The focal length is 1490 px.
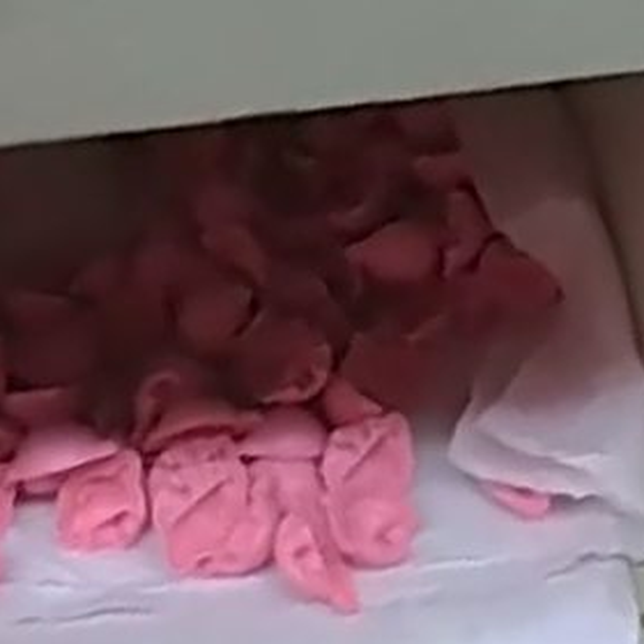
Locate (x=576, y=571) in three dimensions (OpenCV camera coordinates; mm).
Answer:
(78, 77, 465)

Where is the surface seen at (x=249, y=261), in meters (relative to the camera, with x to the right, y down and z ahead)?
(-0.026, -0.022, 0.535)

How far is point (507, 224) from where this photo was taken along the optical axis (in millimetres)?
523

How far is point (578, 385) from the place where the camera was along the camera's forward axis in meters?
0.495

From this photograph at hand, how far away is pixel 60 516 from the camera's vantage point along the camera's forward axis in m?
0.483

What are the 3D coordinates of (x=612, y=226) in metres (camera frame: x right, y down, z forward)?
(0.096, -0.032, 0.497)

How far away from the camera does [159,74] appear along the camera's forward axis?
0.282 metres

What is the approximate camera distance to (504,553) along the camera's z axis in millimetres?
472

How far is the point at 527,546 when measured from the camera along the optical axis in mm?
473

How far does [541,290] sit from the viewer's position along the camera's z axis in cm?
53.2

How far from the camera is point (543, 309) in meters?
0.527

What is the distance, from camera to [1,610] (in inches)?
18.24
